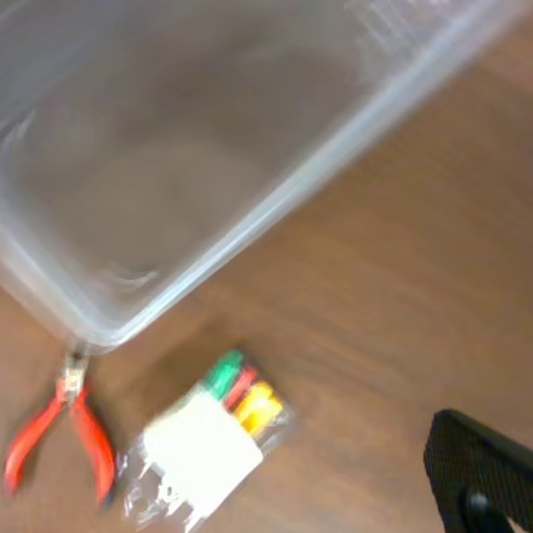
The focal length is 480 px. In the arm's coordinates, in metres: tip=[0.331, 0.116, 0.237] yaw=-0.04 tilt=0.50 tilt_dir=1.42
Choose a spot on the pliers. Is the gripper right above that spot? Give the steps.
Pliers: pixel (71, 393)
Going straight down, the gripper lands at: (178, 327)
Offset right in the picture ≈ -0.073 m
Offset up in the picture ≈ -0.046 m
Picture right, in the arm's axes = (cos(yaw), sin(yaw)) = (cos(-0.04), sin(-0.04)) = (0.999, -0.040)
Picture up, in the arm's axes = (-sin(yaw), cos(yaw)) = (0.040, 0.999)
Move = offset right × picture right + offset up × picture up = -0.073 × (0.999, -0.040) + (-0.046) × (0.040, 0.999) = (-0.075, -0.043) m
New position = tip + move = (0.331, 0.116) + (-0.075, -0.043) = (0.256, 0.073) m
Distance to move = √((-0.075)² + (-0.043)²) = 0.086 m
Lined up (within 0.02 m)? 0.086 ≥ 0.02, so no
